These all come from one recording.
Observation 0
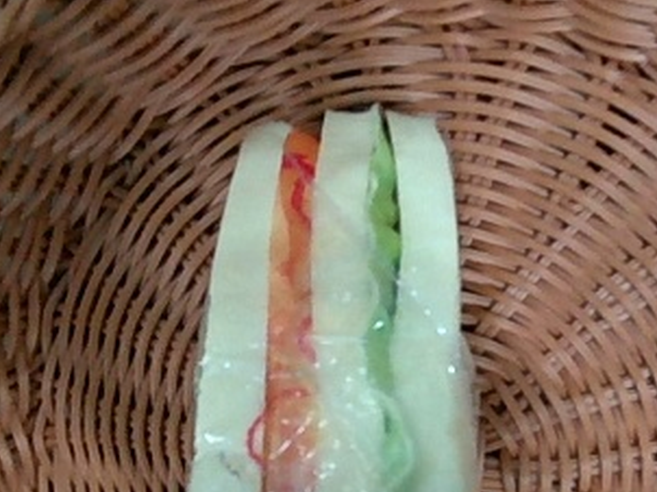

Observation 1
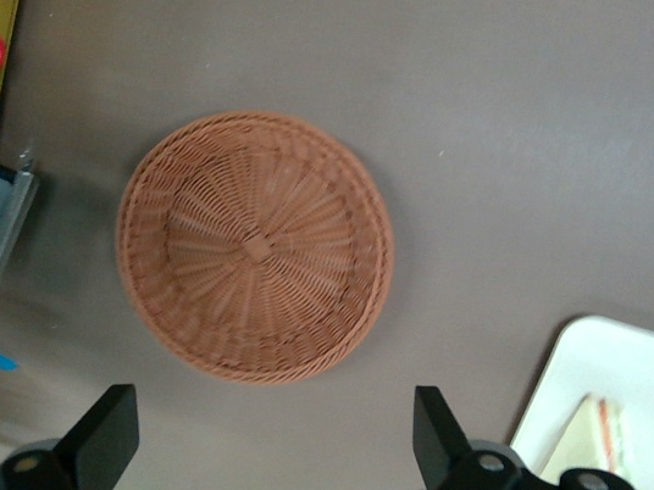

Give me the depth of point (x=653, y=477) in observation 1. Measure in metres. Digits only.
0.567
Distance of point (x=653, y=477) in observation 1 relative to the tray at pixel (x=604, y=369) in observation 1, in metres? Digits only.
0.151
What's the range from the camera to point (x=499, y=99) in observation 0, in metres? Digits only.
0.203
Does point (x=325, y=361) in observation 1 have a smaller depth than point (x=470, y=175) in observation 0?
Nope
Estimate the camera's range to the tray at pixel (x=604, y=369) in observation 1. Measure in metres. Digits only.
0.542
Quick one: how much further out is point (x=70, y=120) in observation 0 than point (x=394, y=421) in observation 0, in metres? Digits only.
0.060
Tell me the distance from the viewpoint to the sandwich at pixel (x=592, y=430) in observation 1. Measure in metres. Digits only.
0.559
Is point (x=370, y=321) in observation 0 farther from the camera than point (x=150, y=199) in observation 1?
Nope
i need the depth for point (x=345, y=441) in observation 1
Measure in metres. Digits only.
0.593
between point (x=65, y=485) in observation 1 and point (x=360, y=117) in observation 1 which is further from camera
point (x=360, y=117) in observation 1
